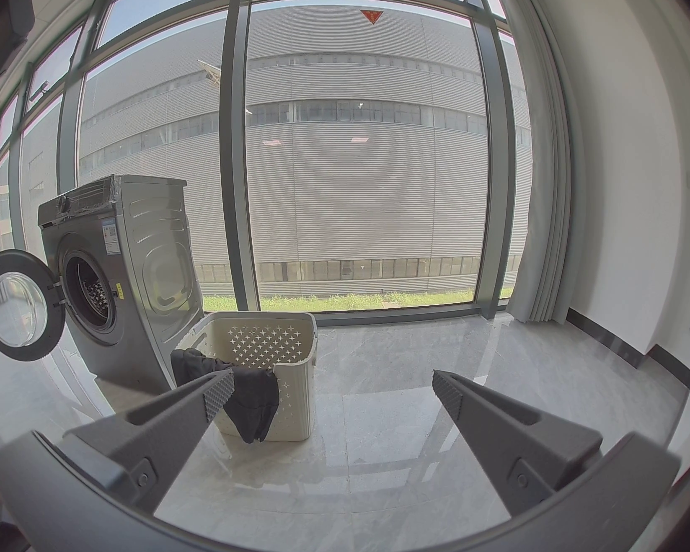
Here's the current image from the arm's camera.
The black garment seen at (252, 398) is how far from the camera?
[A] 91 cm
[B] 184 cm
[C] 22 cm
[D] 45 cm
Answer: [D] 45 cm
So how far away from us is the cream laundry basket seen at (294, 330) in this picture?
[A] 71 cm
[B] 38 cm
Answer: [A] 71 cm
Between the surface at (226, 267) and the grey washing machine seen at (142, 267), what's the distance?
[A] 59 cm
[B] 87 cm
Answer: [A] 59 cm
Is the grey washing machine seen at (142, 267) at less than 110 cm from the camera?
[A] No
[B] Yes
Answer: [B] Yes
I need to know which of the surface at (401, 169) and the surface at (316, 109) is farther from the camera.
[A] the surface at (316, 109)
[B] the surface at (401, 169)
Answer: [B] the surface at (401, 169)
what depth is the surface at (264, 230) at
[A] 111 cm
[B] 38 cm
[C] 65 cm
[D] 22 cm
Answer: [A] 111 cm
